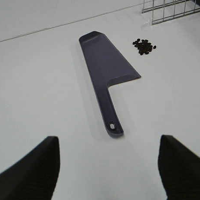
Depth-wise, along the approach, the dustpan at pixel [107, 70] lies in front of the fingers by 42 cm.
